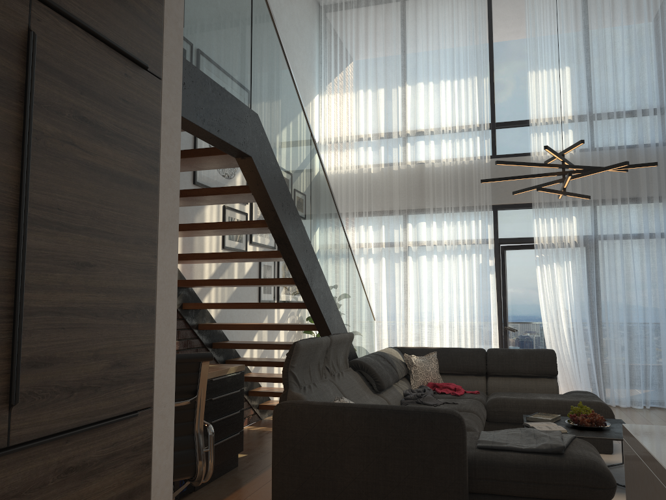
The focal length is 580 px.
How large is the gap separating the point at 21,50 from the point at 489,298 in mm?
6606

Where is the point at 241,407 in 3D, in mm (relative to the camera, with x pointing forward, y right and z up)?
(4300, -681, -1171)

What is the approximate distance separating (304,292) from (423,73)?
4748mm

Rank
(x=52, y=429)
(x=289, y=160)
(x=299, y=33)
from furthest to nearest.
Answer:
(x=299, y=33) > (x=289, y=160) > (x=52, y=429)

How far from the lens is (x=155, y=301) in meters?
1.99

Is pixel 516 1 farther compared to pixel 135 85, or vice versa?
pixel 516 1

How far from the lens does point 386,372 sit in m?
4.78

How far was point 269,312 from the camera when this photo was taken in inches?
251

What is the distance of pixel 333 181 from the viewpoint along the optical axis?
313 inches

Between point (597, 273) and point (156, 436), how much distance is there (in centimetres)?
630

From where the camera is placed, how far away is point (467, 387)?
5.54 m

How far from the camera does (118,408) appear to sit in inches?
70.3

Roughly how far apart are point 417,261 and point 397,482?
4.80 m

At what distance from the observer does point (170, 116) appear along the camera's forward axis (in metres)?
2.12

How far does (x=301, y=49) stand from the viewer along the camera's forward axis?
7659 mm

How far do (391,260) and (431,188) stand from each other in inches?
42.8

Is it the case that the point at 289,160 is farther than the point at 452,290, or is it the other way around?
the point at 452,290

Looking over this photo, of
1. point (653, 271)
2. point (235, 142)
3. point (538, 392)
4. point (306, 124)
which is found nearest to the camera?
point (235, 142)

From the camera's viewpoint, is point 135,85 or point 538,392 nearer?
point 135,85

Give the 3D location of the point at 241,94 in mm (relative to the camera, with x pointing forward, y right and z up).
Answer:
(3171, -502, 853)

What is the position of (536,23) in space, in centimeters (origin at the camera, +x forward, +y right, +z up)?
(734, 259, 288)

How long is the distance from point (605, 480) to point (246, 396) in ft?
12.0

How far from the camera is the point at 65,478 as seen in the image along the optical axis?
5.14ft
